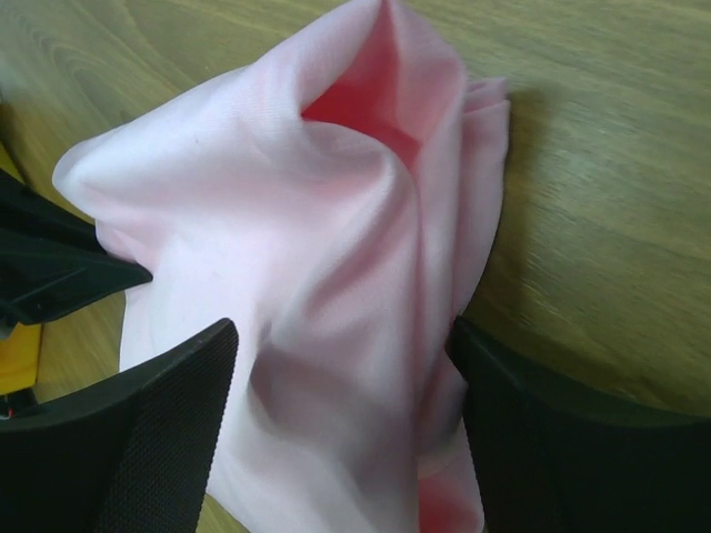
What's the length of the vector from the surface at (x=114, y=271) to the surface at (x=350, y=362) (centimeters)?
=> I get 20.3 centimeters.
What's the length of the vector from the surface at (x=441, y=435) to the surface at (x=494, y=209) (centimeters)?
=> I get 7.1 centimeters.
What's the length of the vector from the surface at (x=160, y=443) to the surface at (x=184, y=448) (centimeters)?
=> I get 1.3 centimeters.
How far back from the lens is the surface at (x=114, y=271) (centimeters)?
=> About 26.0 centimeters.
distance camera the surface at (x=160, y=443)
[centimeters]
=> Around 9.2 centimeters.
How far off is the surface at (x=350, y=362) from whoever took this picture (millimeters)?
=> Somewhere near 120 millimeters.
